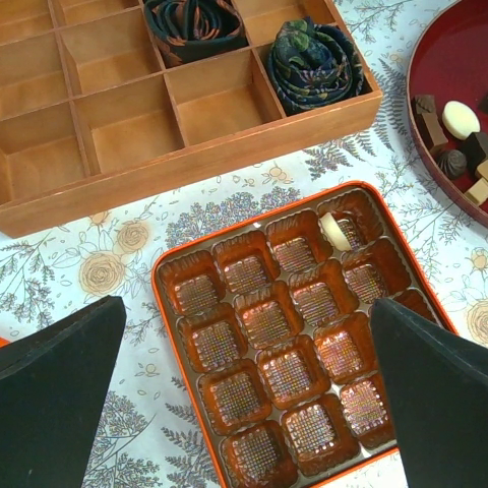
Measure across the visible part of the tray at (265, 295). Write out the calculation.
Real size ≈ 18.1 cm
Opposite edges: (188, 387), (434, 295)
Size in the image = √((434 − 188)² + (387 − 295)²) = 263 px
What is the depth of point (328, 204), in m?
0.343
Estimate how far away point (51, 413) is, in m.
0.096
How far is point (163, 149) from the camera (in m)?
0.408
